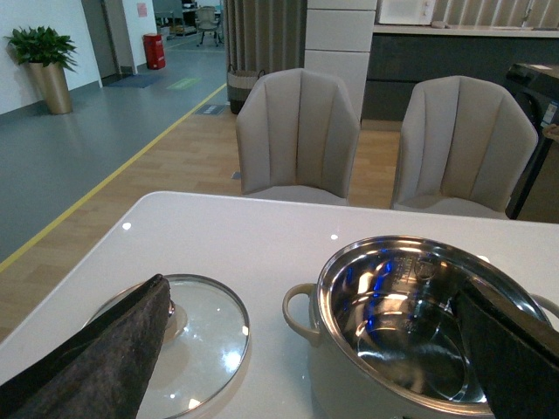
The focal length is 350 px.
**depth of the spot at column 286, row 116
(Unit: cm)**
142.6

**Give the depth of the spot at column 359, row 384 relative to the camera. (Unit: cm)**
31.5

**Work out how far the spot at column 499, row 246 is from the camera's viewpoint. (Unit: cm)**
70.3

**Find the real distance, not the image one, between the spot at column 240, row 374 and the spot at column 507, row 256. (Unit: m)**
0.560

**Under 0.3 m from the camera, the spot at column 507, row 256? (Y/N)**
N

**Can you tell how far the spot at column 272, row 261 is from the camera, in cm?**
65.4

